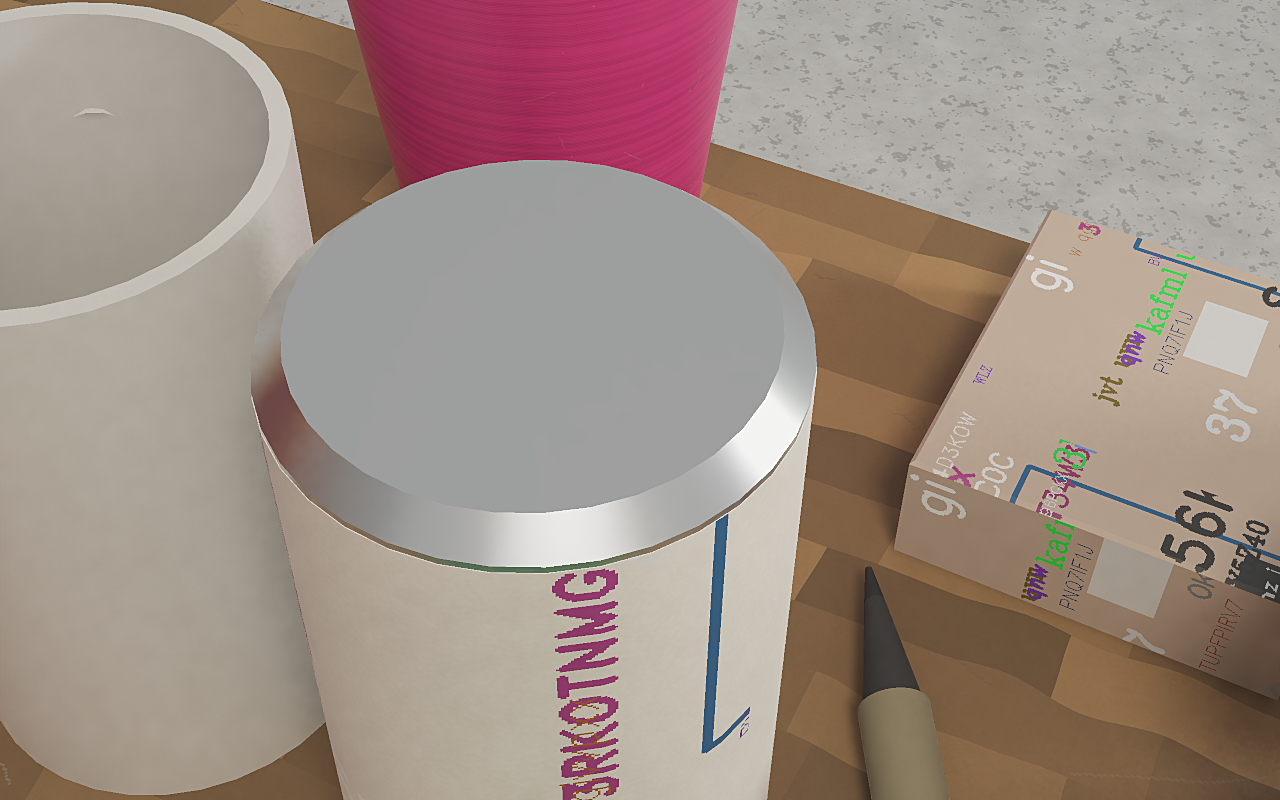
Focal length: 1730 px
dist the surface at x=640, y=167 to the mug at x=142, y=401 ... 127 mm
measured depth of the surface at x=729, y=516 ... 188 mm
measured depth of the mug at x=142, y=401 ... 230 mm
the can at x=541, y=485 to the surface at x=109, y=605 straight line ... 102 mm
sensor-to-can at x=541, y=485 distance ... 183 mm
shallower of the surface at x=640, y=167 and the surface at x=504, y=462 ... the surface at x=504, y=462
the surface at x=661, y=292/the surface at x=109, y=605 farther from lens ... the surface at x=109, y=605
